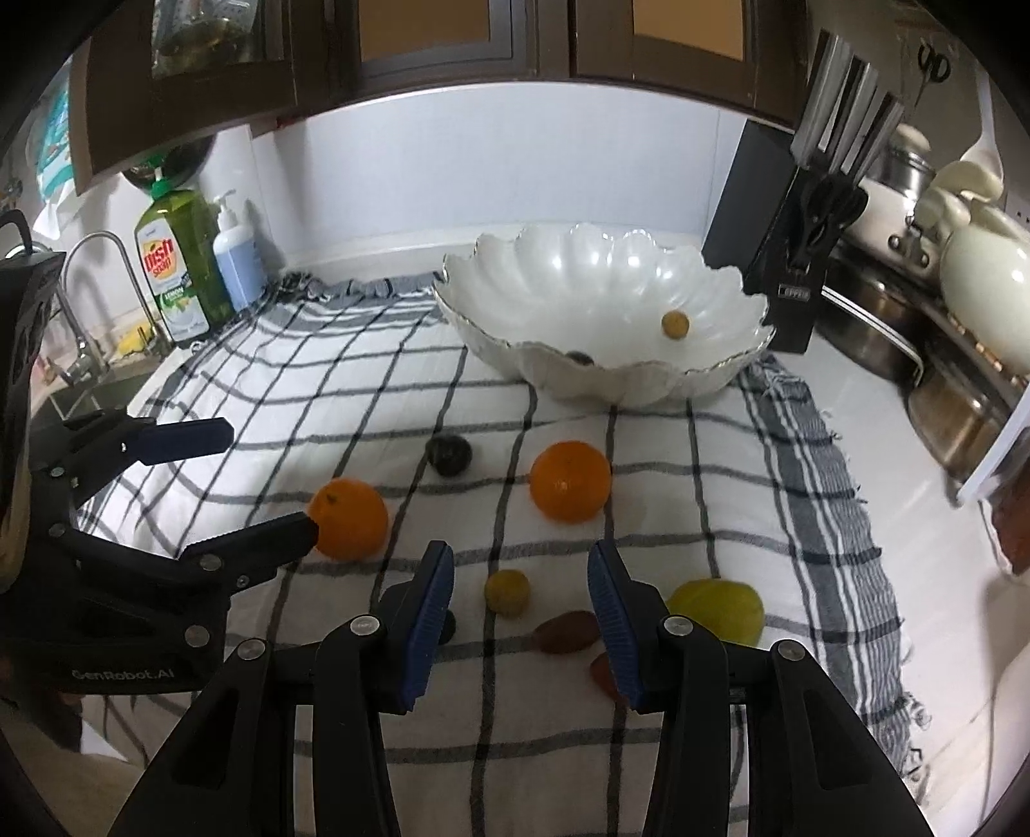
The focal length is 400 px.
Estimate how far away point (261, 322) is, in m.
0.41
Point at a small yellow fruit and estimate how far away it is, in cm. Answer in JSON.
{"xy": [507, 593], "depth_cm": 17.6}
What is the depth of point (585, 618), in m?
0.17
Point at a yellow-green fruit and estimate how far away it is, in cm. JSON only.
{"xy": [718, 609], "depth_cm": 13.8}
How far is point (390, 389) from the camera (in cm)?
30.9
